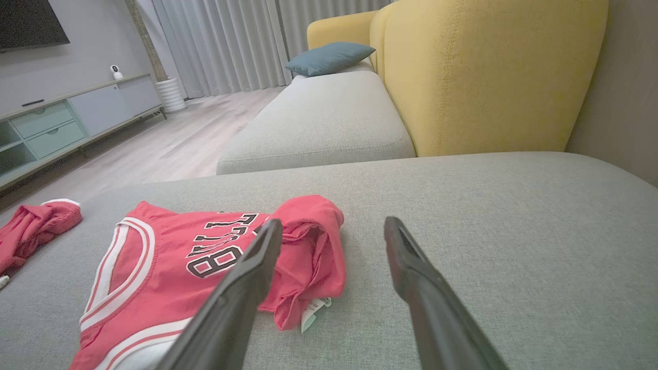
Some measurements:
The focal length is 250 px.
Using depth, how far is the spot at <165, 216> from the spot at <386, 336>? 35.0 centimeters
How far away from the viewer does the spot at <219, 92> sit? 374.9 centimeters
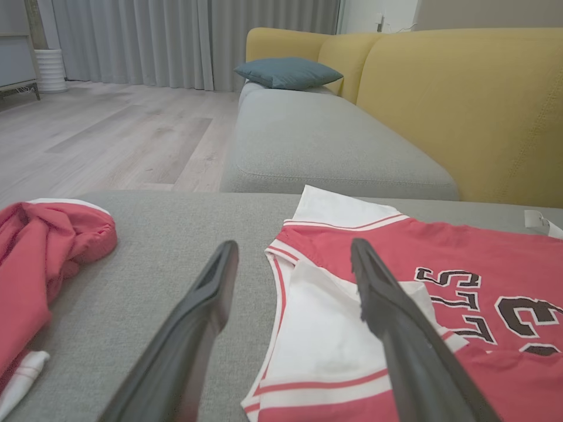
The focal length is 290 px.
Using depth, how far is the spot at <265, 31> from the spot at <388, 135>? 222.5 centimeters
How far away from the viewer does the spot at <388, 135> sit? 89.7 centimeters
